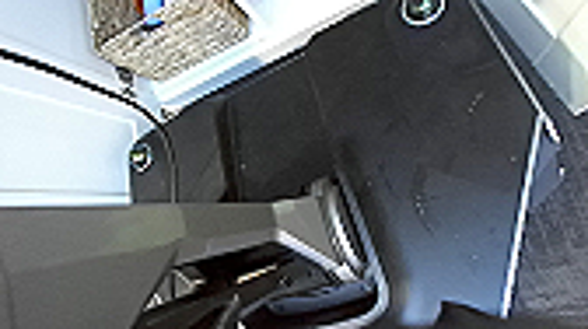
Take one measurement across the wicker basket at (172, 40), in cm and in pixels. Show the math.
Real size ~ 32.4 cm
Edge pixels: (96, 40), (239, 40)
Apparent size = 239 - 96 = 143 px
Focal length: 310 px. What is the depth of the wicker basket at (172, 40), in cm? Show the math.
Depth = focal length * real size / apparent size = 310 * 32.4 / 143 = 70.2 cm
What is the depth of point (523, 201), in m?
0.32
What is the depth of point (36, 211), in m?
0.11
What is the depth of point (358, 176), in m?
0.41
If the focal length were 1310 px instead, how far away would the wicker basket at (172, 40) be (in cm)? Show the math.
Depth = focal length * real size / apparent size = 1310 * 32.4 / 143 = 296.8 cm
